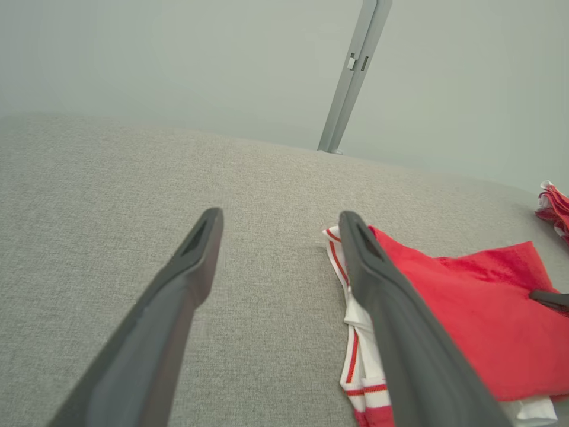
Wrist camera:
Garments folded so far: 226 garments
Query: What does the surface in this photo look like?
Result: It is a broad, plain grey surface with a fine, fabric-like texture.
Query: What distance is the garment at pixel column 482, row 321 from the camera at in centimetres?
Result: 24.1
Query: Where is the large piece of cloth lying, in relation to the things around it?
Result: It is lying on the grey surface, partly behind the right-hand foreground gripper finger.
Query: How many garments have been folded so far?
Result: 226 garments
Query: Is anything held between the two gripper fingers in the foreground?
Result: No, the two fingers are apart and nothing is held between them.
